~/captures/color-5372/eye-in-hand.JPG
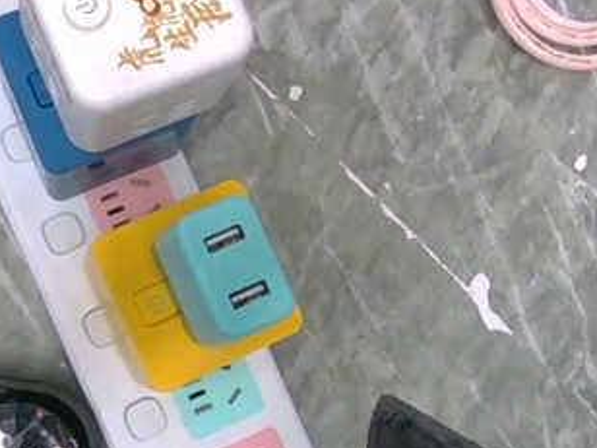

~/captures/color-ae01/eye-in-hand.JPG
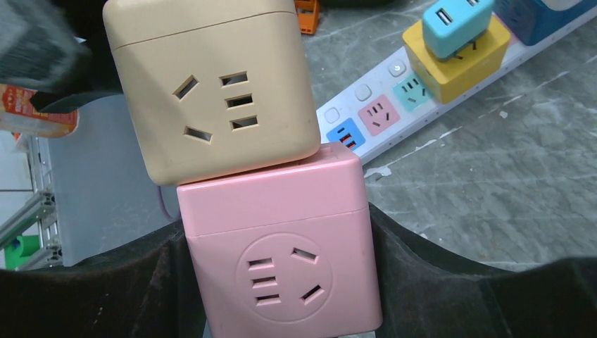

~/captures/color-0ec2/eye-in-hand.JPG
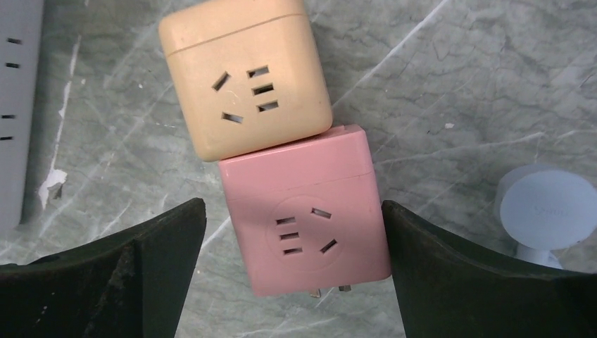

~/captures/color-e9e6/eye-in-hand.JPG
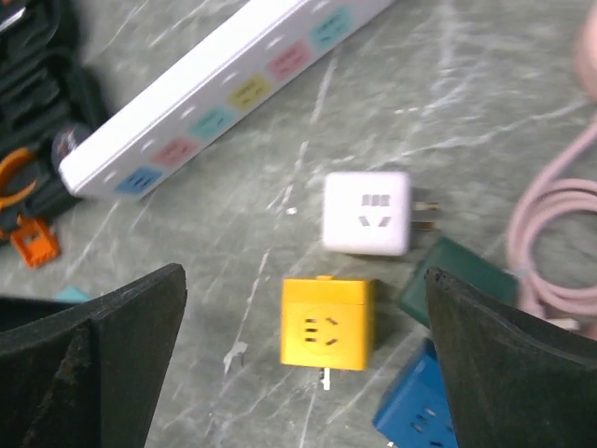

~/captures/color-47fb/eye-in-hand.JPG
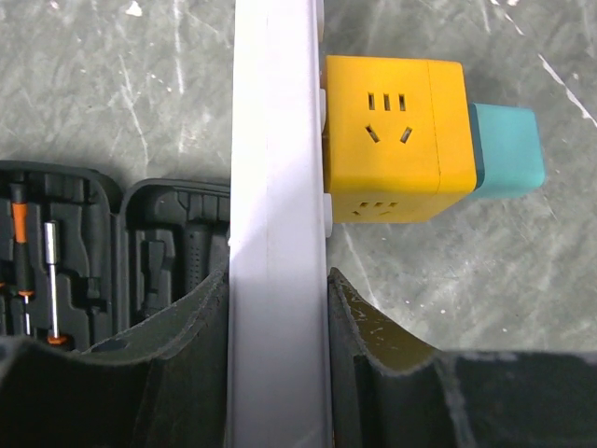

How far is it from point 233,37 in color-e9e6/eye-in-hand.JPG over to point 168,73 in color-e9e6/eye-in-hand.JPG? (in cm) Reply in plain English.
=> Straight-line distance, point 233,37 in color-e9e6/eye-in-hand.JPG to point 168,73 in color-e9e6/eye-in-hand.JPG: 5.7 cm.
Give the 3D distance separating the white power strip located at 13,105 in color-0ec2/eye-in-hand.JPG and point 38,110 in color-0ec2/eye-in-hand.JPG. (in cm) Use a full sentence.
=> The actual distance between the white power strip located at 13,105 in color-0ec2/eye-in-hand.JPG and point 38,110 in color-0ec2/eye-in-hand.JPG is close to 1.5 cm.
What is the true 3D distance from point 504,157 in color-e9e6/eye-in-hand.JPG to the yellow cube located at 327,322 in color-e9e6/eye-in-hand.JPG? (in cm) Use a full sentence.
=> distance from point 504,157 in color-e9e6/eye-in-hand.JPG to the yellow cube located at 327,322 in color-e9e6/eye-in-hand.JPG is roughly 18.2 cm
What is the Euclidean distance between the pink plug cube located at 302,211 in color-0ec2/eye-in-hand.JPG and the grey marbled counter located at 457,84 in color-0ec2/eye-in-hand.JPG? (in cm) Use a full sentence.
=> Measured point to point, the pink plug cube located at 302,211 in color-0ec2/eye-in-hand.JPG and the grey marbled counter located at 457,84 in color-0ec2/eye-in-hand.JPG are 10.7 cm apart.
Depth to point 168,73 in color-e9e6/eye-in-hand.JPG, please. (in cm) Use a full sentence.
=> The picture puts point 168,73 in color-e9e6/eye-in-hand.JPG at a depth of 30.6 cm.
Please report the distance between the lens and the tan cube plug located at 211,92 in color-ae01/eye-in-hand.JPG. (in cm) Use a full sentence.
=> The depth of the tan cube plug located at 211,92 in color-ae01/eye-in-hand.JPG is 8.8 cm.
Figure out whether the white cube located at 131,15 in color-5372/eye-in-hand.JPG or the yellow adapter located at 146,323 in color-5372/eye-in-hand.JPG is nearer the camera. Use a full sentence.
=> The yellow adapter located at 146,323 in color-5372/eye-in-hand.JPG and the white cube located at 131,15 in color-5372/eye-in-hand.JPG differ in depth, and the closer of them is the white cube.
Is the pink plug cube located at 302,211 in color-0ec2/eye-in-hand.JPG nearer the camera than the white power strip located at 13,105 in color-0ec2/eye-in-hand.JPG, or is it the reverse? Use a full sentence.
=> Weighing the pink plug cube located at 302,211 in color-0ec2/eye-in-hand.JPG against the white power strip located at 13,105 in color-0ec2/eye-in-hand.JPG for camera distance, the nearer is the pink plug cube.
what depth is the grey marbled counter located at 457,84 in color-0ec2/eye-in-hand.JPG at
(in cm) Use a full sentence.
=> The grey marbled counter located at 457,84 in color-0ec2/eye-in-hand.JPG appears at a camera distance of 15.6 cm.
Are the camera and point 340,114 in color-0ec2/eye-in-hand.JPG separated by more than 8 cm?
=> Yes.
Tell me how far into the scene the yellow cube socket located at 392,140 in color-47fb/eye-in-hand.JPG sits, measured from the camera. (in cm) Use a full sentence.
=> The z-distance from the camera to the yellow cube socket located at 392,140 in color-47fb/eye-in-hand.JPG is 15.7 cm.
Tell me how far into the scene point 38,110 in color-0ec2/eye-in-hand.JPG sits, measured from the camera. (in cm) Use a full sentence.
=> From the lens, point 38,110 in color-0ec2/eye-in-hand.JPG is about 18.7 cm away.
